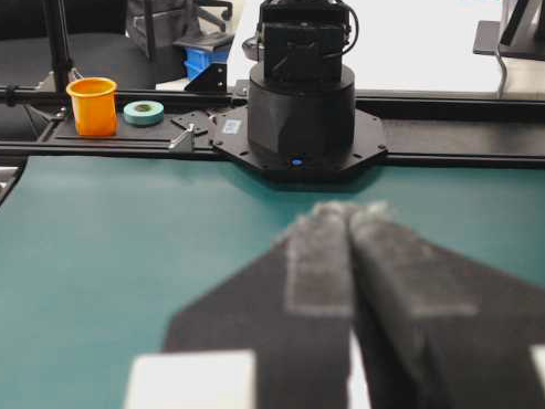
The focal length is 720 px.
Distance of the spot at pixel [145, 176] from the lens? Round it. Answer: About 78 cm.
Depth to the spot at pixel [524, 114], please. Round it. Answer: About 93 cm.
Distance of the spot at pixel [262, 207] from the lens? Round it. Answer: About 73 cm.
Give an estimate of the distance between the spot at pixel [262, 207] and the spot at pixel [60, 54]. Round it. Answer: About 42 cm.
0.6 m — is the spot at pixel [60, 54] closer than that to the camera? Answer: No.
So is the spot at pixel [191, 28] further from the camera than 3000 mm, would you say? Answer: No.
